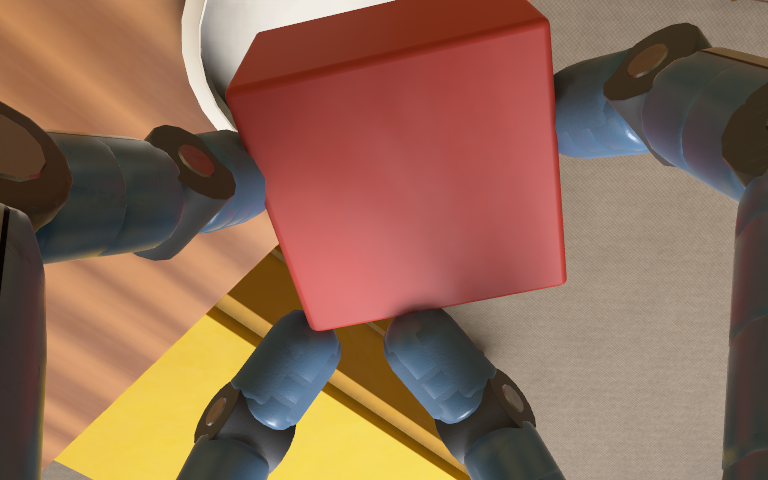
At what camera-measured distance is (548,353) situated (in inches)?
64.46

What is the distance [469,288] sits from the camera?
160 mm

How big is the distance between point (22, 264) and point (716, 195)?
1.56 meters

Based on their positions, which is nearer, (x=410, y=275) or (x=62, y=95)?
(x=410, y=275)

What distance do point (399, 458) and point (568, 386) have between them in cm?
77.2

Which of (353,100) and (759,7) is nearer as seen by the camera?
(353,100)

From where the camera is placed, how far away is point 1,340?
0.211 ft

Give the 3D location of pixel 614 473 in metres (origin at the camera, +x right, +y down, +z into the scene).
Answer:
(0.713, 0.722, 1.905)

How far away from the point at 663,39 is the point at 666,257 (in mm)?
1512

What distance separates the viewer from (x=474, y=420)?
15.9 cm

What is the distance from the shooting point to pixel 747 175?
8.0 centimetres

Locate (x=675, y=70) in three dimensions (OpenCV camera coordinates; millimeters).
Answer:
(50, -29, 106)

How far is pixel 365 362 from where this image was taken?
110.8 cm

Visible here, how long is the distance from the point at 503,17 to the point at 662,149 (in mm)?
45

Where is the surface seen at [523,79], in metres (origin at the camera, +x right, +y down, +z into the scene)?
(0.030, -0.034, 0.131)

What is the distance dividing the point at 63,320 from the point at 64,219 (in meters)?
0.40

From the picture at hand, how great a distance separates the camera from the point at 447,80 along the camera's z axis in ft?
0.43

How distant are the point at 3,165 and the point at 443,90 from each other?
0.275ft

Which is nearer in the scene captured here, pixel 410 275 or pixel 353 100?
pixel 353 100

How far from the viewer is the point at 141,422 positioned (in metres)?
1.03

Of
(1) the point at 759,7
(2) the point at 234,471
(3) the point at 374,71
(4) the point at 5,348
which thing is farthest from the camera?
(1) the point at 759,7

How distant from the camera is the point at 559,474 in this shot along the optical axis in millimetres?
152

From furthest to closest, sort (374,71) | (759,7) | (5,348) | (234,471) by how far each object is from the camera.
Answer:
(759,7)
(234,471)
(374,71)
(5,348)
